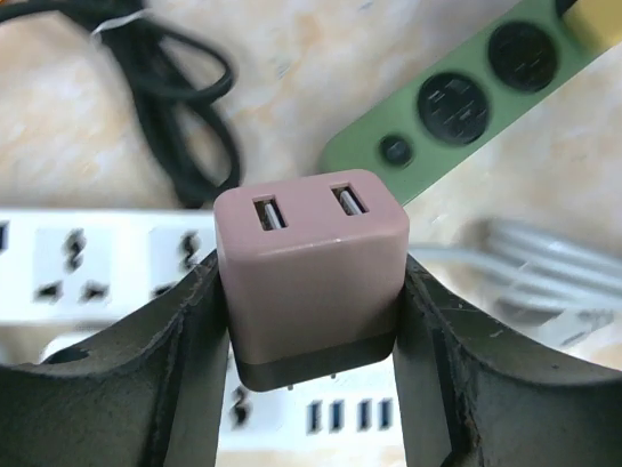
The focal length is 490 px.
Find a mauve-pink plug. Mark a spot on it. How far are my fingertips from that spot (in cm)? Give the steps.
Where the fingertips would meet: at (311, 262), depth ≈ 14.9 cm
Mauve-pink plug: at (311, 262), depth ≈ 9.9 cm
Ahead = object depth − fingertip depth = 9.9 − 14.9 = -5.0 cm
Right of the fingertips ≈ 0.0 cm
Down from the fingertips ≈ -0.7 cm
Distance = √(ahead² + right² + down²) = √((-5.0)² + 0.0² + (-0.7)²) = 5.0 cm
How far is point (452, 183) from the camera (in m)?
0.260
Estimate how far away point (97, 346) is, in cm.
7.9
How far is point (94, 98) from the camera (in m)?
0.251
